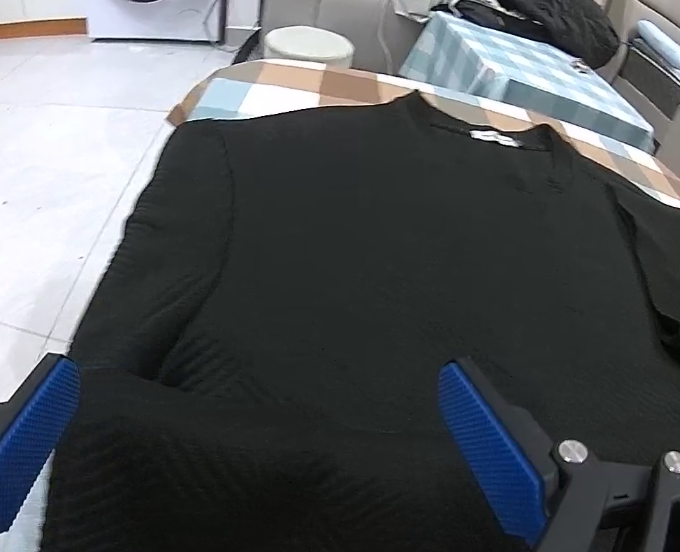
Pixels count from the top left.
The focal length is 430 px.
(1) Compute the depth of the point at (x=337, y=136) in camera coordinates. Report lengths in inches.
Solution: 15.2in
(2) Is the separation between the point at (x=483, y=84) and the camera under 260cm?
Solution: yes
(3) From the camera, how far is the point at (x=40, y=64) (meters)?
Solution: 1.493m
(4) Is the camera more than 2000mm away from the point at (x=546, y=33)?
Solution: no
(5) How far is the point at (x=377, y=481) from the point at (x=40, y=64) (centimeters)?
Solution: 220.7cm
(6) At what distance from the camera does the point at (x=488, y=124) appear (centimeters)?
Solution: 51.4cm
